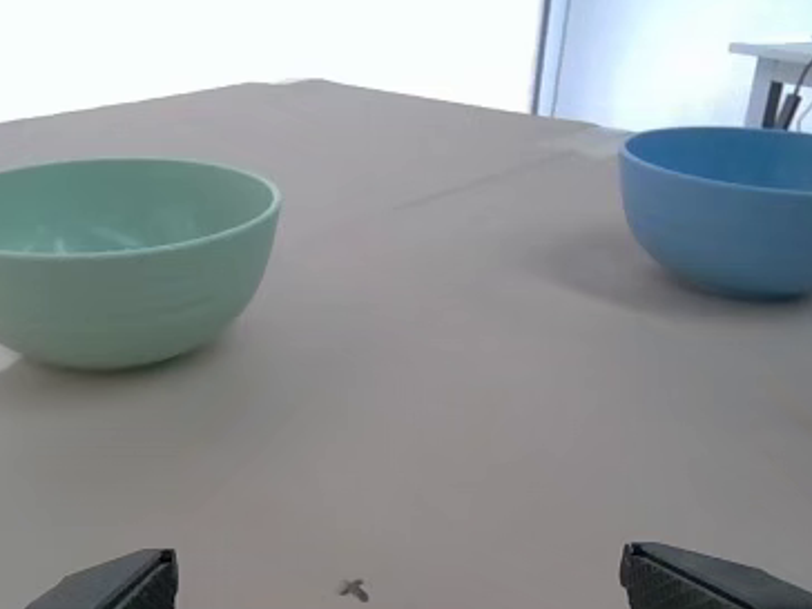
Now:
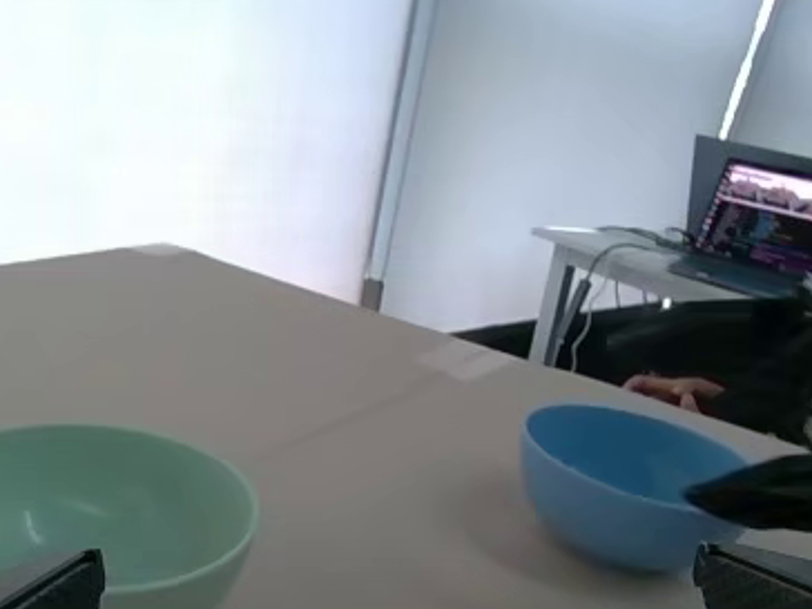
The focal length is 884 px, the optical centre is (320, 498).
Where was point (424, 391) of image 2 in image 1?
[549, 170]
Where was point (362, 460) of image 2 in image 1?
[458, 223]
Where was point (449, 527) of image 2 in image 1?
[541, 270]
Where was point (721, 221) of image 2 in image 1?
out of view
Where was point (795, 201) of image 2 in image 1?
out of view
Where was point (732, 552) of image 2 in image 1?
on the gripper
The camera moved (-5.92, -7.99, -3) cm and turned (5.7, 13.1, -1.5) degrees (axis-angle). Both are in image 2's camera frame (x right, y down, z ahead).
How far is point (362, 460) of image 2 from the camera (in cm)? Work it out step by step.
Same point in image 1: (458, 223)
Lens distortion: small
Corrected for the turn = (458, 223) rotated by (-5.7, -13.1, 1.5) degrees = (259, 320)
Shift in y = 320 − 460 = -140 px
Pixels from centre = 320 − 498 = -178 px
Depth = (focal length × move down − pixels from centre × move ahead) ÷ shift = (884 × (-7.99) − (-178) × (-3)) ÷ (-140) = (-7063.16 − 534) ÷ (-140) = -7597.16 ÷ (-140) = 54.3 cm
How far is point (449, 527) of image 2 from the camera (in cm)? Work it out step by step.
Same point in image 1: (541, 270)
Lens distortion: small
Corrected for the turn = (541, 270) rotated by (-5.7, -13.1, 1.5) degrees = (337, 370)
Shift in y = 370 − 527 = -157 px
Pixels from centre = 370 − 498 = -128 px
Depth = (focal length × move down − pixels from centre × move ahead) ÷ shift = (884 × (-7.99) − (-128) × (-3)) ÷ (-157) = (-7063.16 − 384) ÷ (-157) = -7447.16 ÷ (-157) = 47.4 cm
